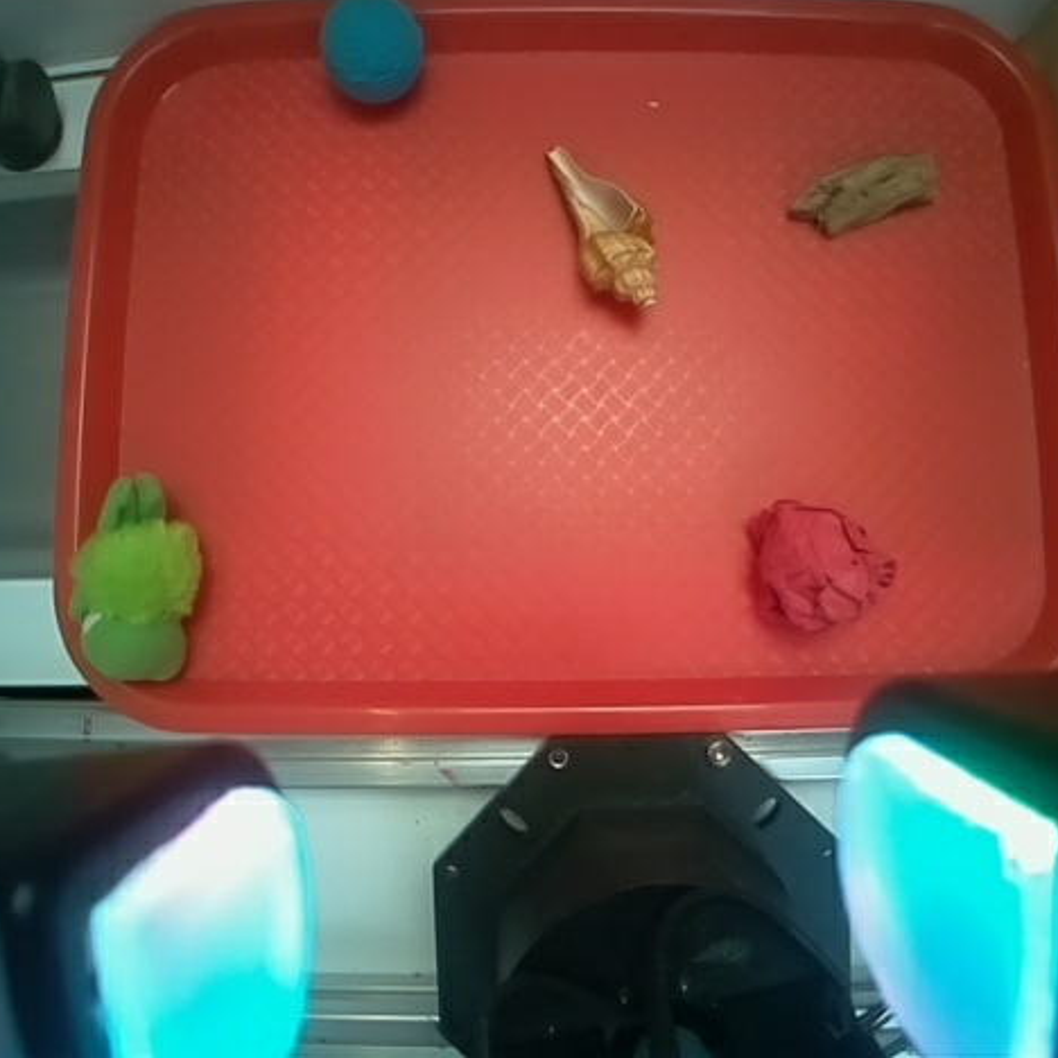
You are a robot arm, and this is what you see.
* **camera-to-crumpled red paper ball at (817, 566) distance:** 27 centimetres.
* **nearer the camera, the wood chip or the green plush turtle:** The green plush turtle.
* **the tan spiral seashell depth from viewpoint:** 28 centimetres.
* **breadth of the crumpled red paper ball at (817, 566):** 5 centimetres.
